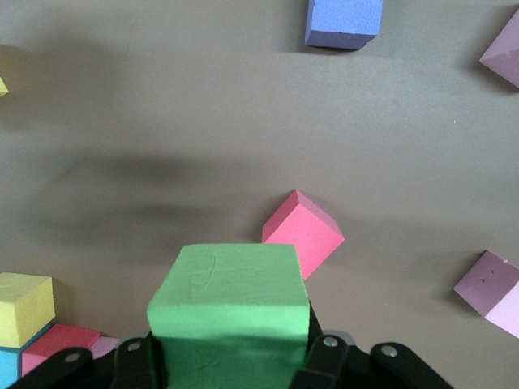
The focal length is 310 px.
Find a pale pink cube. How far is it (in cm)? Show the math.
Location: (300, 223)
Edges: (276, 211), (327, 256)
Size in pixels = √((327 - 276)² + (256 - 211)²) = 68 px
True size ≈ 7.2 cm
Distance = focal length × true size / size in pixels = 310 × 7.2 / 68 = 32.8 cm
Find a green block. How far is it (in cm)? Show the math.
Location: (229, 308)
Edges: (147, 316), (309, 316)
Size in pixels = 309 - 147 = 162 px
True size ≈ 5.9 cm
Distance = focal length × true size / size in pixels = 310 × 5.9 / 162 = 11.3 cm
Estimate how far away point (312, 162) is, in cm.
35.1
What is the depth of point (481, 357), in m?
0.398
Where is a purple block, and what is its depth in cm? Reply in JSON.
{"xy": [337, 23], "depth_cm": 26.4}
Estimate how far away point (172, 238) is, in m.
0.381
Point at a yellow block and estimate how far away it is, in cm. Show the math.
Location: (26, 295)
Edges: (27, 275), (27, 340)
Size in pixels = 340 - 275 = 65 px
True size ≈ 7.9 cm
Distance = focal length × true size / size in pixels = 310 × 7.9 / 65 = 37.7 cm
